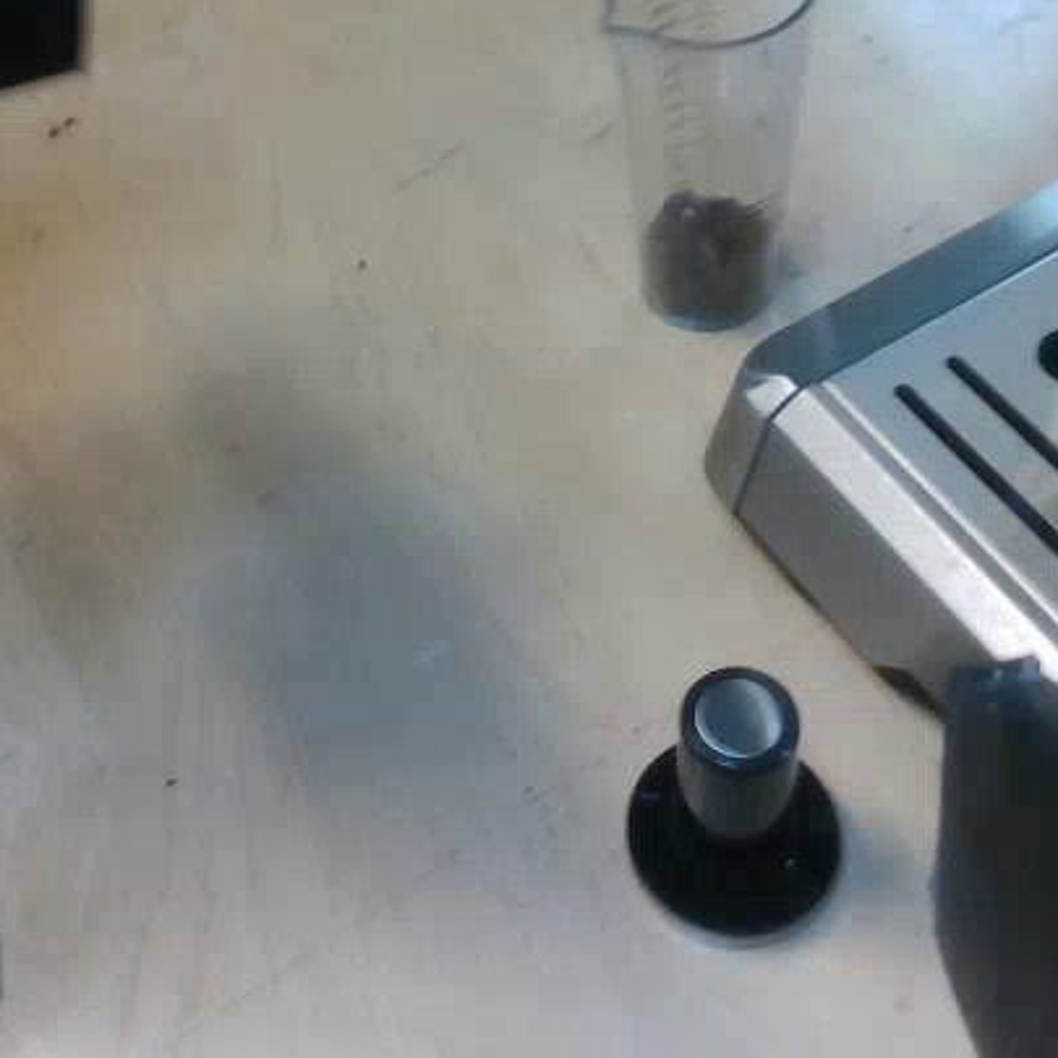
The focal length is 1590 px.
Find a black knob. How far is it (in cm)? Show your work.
Location: (735, 837)
Endpoints: (630, 846), (816, 776)
Span in the image = √((816 - 630)² + (846 - 776)²) = 199 px
Actual span ≈ 4.8 cm
Distance from the camera = focal length · actual span / span in the image = 1590 · 4.8 / 199 = 38.4 cm
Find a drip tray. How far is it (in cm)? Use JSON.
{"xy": [983, 455], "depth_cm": 37.9}
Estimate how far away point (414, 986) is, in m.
0.377
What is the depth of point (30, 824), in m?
0.413
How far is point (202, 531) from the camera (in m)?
0.461
